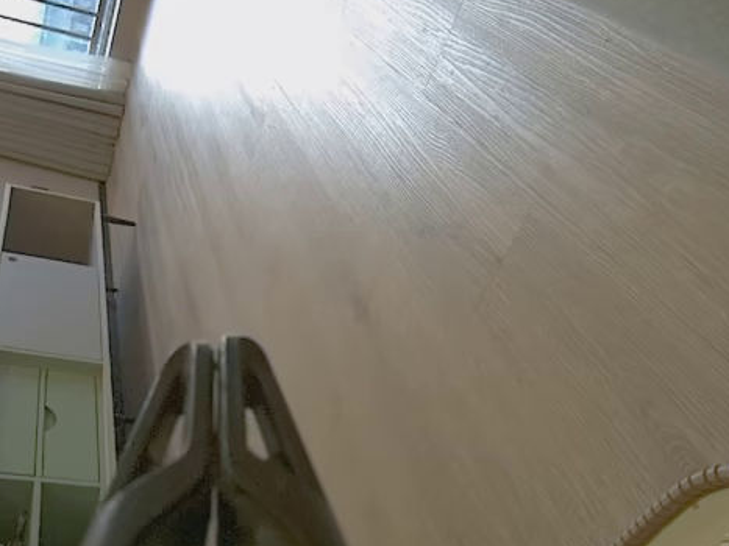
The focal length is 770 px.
distance from camera to the surface at (273, 198)? Tell me briefly.
Around 148.6 cm.
Where along the depth axis is the surface at (378, 158), counting from the camera? Tell me briefly.
That's 112.4 cm.
Checking: how far is the surface at (364, 61) from my camera right now? Tell me briefly.
Approximately 120.9 cm.
